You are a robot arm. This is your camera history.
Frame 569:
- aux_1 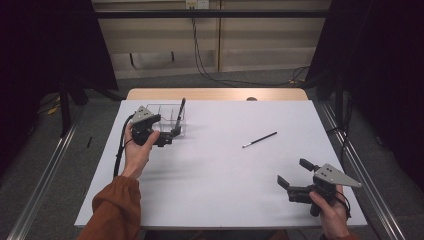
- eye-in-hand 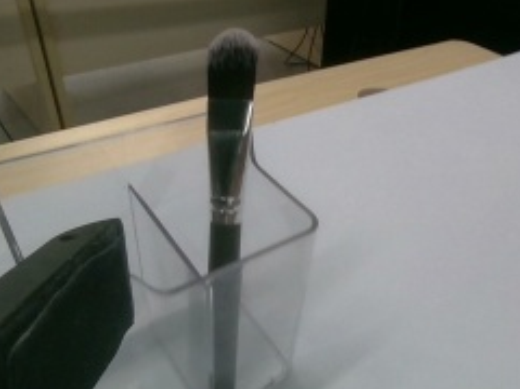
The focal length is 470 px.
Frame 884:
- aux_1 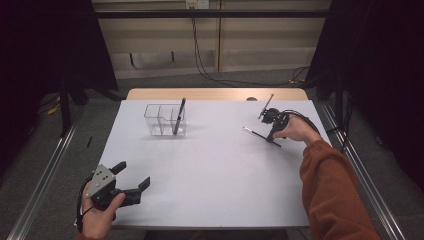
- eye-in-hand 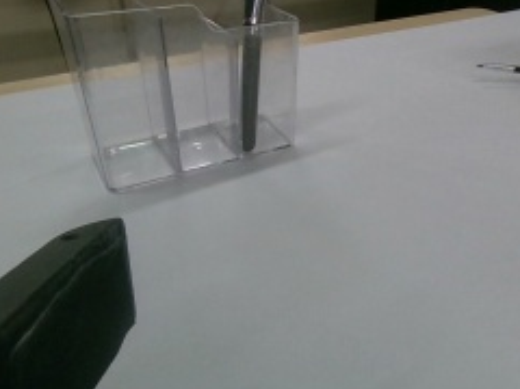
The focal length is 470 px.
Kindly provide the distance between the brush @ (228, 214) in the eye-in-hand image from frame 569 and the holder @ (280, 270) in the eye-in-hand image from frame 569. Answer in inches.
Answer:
The distance is about 1.3 inches.
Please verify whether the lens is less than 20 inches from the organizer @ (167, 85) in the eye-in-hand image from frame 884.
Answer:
Yes
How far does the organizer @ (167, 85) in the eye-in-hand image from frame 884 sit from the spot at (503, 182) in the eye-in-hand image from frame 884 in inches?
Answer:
8.4 inches
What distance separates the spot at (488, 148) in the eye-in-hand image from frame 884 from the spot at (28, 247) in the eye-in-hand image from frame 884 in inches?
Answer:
roughly 11.6 inches
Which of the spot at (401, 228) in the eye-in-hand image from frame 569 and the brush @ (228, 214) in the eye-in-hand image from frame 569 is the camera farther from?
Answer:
Probably the spot at (401, 228) in the eye-in-hand image from frame 569.
